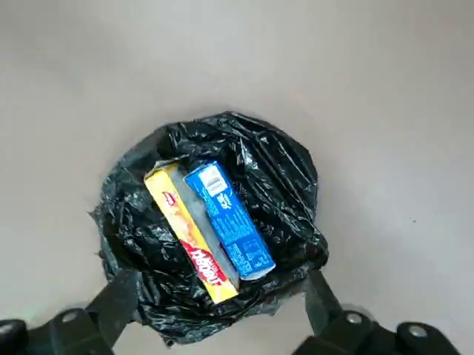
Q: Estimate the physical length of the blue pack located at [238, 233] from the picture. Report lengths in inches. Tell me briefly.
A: Roughly 7.2 inches.
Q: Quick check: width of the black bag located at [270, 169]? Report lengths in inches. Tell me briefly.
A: Maybe 13.5 inches.
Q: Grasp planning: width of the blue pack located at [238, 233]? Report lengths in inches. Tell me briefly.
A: 2.1 inches
